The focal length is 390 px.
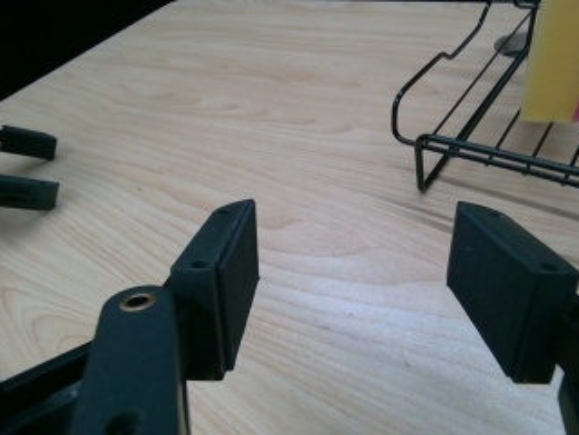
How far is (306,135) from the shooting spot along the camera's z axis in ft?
1.004

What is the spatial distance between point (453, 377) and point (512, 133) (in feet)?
0.567

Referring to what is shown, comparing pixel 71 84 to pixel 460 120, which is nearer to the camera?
pixel 460 120

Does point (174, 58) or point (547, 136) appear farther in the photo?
point (174, 58)

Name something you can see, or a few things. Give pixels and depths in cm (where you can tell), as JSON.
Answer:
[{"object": "yellow sponge", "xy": [563, 55], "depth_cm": 17.2}, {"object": "black wire rack", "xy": [518, 158]}]

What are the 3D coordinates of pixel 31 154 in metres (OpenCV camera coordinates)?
(-0.231, -0.056, 0.373)

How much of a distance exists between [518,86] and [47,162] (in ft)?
1.349

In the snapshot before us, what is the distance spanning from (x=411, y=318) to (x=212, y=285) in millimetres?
137

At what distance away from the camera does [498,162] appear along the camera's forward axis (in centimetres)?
18.6

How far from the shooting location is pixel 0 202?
0.299m

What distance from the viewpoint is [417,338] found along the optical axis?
176mm

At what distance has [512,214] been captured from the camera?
0.677ft

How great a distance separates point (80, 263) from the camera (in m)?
0.271

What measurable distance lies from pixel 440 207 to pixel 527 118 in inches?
2.60

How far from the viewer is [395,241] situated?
21.6 centimetres

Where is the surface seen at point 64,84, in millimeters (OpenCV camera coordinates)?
(-279, -166, 512)

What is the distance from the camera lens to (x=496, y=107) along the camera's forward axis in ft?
0.888

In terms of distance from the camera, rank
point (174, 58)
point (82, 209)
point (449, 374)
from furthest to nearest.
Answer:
1. point (174, 58)
2. point (82, 209)
3. point (449, 374)
